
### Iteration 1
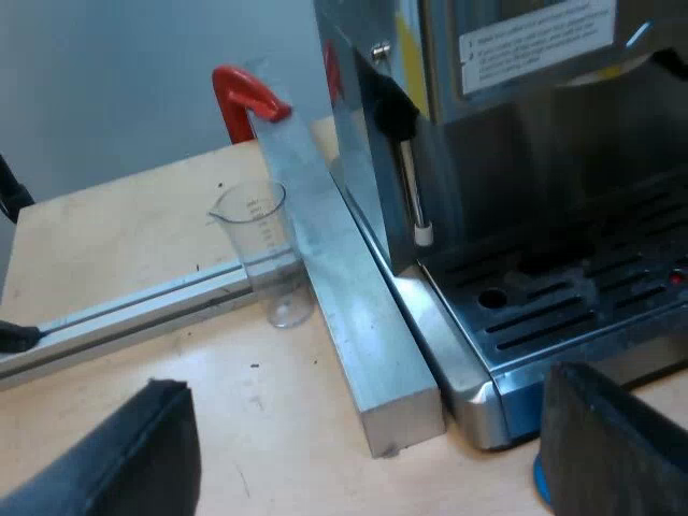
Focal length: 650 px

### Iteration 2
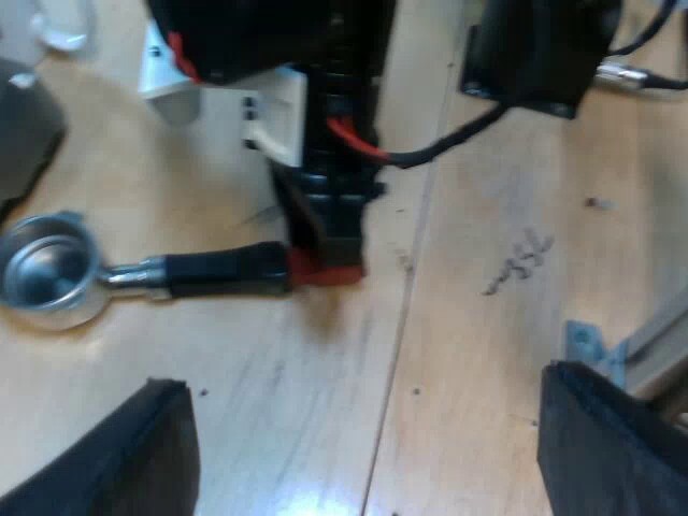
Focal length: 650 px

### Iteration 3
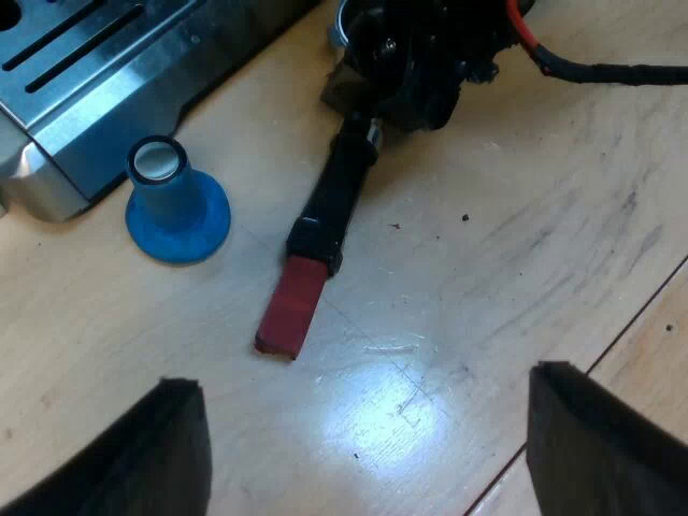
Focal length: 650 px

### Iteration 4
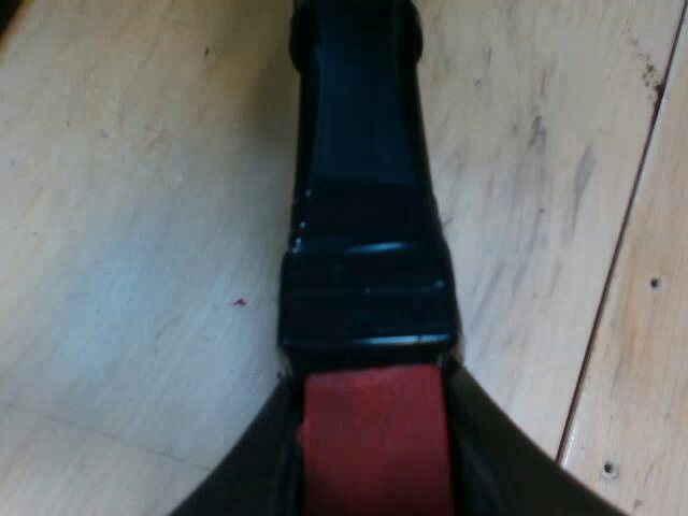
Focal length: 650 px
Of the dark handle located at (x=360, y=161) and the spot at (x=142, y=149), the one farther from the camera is the spot at (x=142, y=149).
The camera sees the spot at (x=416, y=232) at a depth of 9.7 cm.
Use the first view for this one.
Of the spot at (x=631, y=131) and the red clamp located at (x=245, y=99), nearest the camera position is the spot at (x=631, y=131).
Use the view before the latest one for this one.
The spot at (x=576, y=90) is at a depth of 38.4 cm.
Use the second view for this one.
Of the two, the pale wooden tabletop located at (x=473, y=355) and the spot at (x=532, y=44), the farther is the spot at (x=532, y=44).
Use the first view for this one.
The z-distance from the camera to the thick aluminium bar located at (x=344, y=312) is 45.7 cm.
